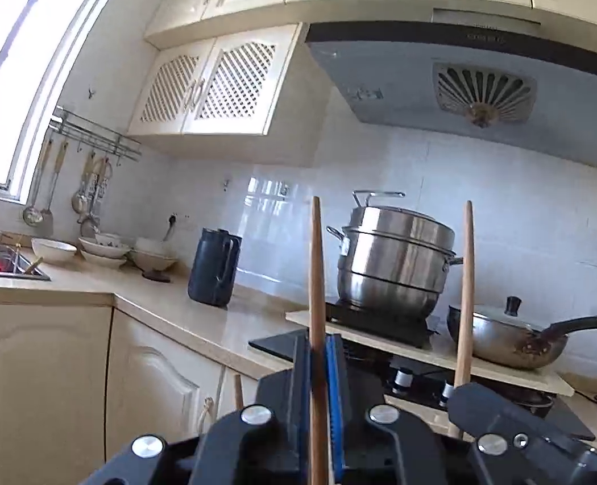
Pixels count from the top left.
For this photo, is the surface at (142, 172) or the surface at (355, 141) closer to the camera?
The surface at (355, 141)
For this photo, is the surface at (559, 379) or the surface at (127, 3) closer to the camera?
The surface at (559, 379)
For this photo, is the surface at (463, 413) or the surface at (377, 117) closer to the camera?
The surface at (463, 413)
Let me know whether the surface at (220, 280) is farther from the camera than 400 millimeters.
Yes
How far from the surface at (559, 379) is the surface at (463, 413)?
~688 millimeters
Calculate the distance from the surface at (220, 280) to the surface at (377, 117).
~750 millimeters
